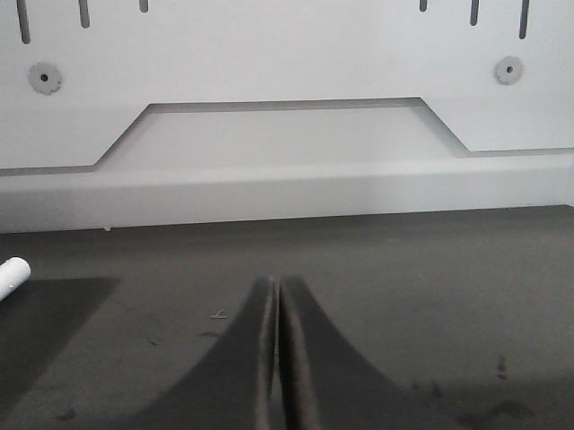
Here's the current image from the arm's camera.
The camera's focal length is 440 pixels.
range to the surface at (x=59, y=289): 61.2 cm
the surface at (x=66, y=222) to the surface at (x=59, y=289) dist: 28.3 cm
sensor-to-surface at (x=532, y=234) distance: 77.5 cm
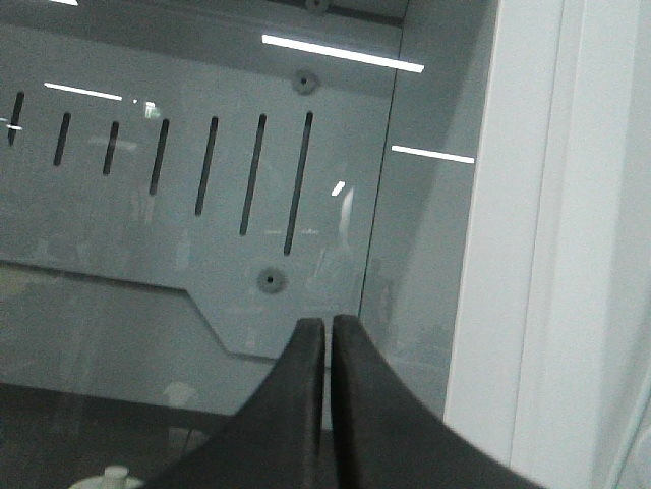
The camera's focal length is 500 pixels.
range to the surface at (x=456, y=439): 7.1 cm
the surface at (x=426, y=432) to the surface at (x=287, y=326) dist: 132.3 cm
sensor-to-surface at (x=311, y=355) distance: 9.7 cm
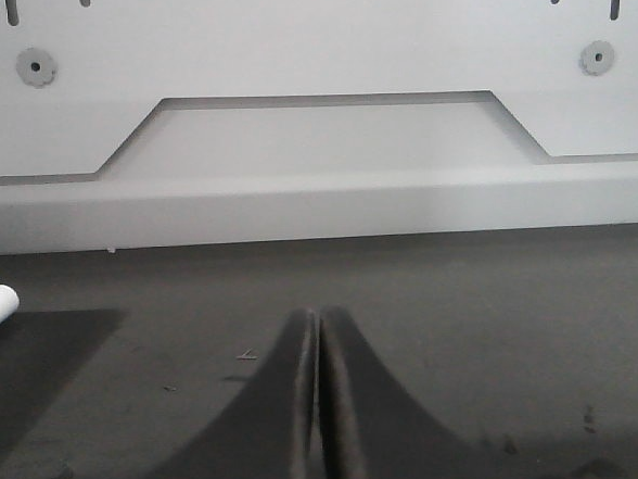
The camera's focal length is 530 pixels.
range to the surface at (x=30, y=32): 74.6 cm
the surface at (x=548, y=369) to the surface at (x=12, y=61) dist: 78.8 cm
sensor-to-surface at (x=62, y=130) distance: 79.0 cm
